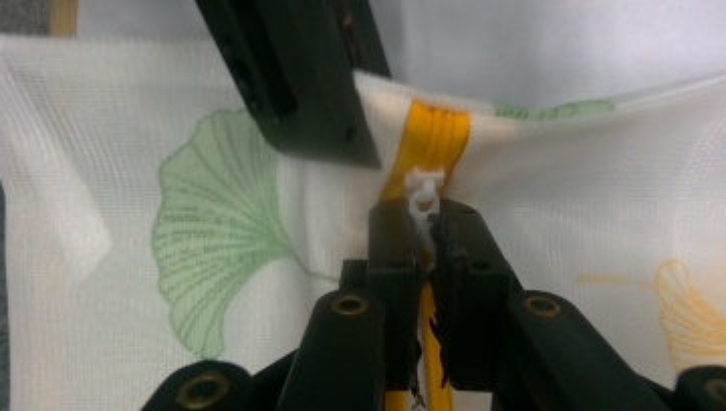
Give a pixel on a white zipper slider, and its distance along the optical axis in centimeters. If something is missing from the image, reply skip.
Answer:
<424, 192>, 9.7 cm
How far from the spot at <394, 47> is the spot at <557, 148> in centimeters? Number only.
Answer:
5.5
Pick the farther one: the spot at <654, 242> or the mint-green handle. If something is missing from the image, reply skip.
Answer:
skip
